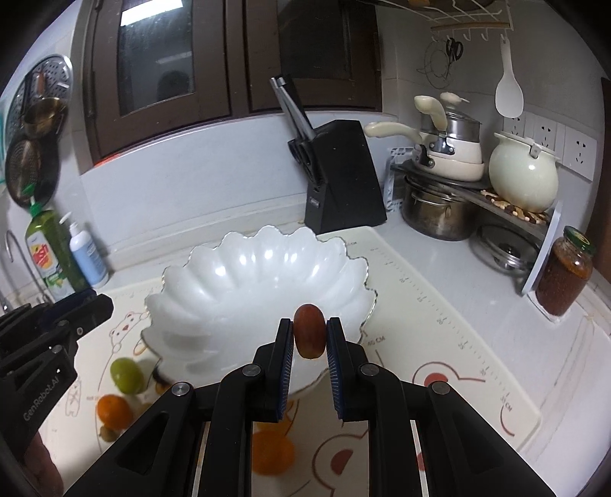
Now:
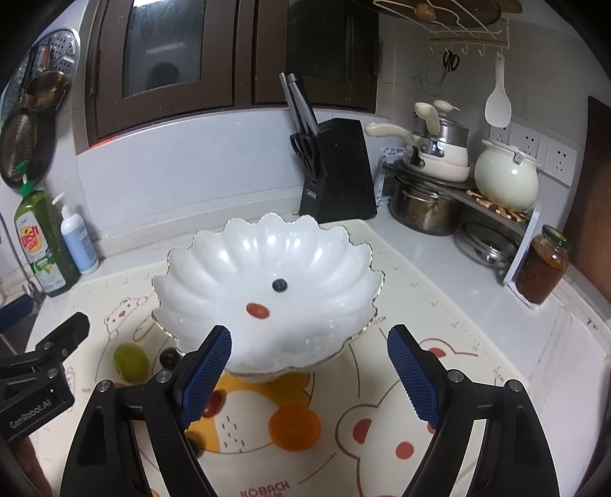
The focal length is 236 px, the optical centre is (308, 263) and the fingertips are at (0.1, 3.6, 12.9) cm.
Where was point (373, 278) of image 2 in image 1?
[366, 297]
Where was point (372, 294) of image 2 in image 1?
[364, 314]
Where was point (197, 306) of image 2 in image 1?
[192, 324]
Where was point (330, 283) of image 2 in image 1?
[327, 299]
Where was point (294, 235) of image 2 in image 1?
[291, 249]
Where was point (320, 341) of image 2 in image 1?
[308, 365]
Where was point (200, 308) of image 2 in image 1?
[195, 327]
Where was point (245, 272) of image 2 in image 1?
[242, 288]
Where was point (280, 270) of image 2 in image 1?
[278, 285]
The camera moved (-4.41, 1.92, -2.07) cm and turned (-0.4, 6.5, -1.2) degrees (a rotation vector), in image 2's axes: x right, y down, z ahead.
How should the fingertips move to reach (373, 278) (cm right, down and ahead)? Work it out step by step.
Match in image 1: (366, 297)
Lens distortion: small
Corrected for the turn = (366, 297) rotated by (0.4, -6.5, 1.2) degrees = (338, 296)
Shift in x = 338 - 373 = -35 px
Pixels from centre = 338 - 308 = 30 px
Depth = (focal length * move right - pixels from centre * move ahead) / shift = (236 * (-4.41) - 30 * (-2.07)) / (-35) = (-1040.76 - (-62.1)) / (-35) = -978.66 / (-35) = 28.0 cm
Right of the camera ~ 7.8 cm
Down from the camera ~ 1.9 cm
From the fingertips = (right, down, depth) - fingertips = (7.8, 1.9, 28.0) - (0.1, 3.6, 12.9) = (7.7, -1.7, 15.1) cm
Would closing now pinch that exact spot? no
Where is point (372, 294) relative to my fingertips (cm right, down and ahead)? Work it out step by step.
Match in image 1: (364, 314)
Lens distortion: small
Corrected for the turn = (364, 314) rotated by (0.4, -6.5, 1.2) degrees = (335, 312)
Shift in x = 335 - 372 = -37 px
Pixels from centre = 335 - 308 = 27 px
Depth = (focal length * move right - pixels from centre * move ahead) / shift = (236 * (-4.41) - 27 * (-2.07)) / (-37) = (-1040.76 - (-55.89)) / (-37) = -984.87 / (-37) = 26.6 cm
Right of the camera ~ 7.4 cm
Down from the camera ~ 3.6 cm
From the fingertips = (right, down, depth) - fingertips = (7.4, 3.6, 26.6) - (0.1, 3.6, 12.9) = (7.3, 0.0, 13.7) cm
Would closing now pinch that exact spot? no
